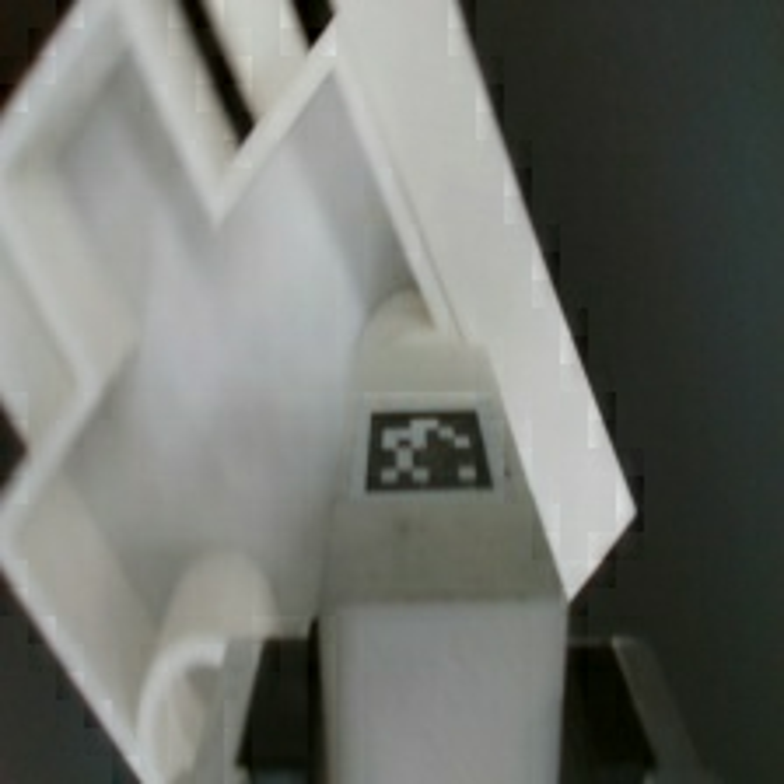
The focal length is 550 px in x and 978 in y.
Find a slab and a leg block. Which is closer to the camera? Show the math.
Slab: pixel (211, 316), depth: about 15.0 cm
Leg block: pixel (432, 526), depth: about 7.7 cm
Comparison: 7.7 < 15.0
Closer: leg block
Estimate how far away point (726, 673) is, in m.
0.19
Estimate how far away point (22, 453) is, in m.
0.15
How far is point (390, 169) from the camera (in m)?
0.12
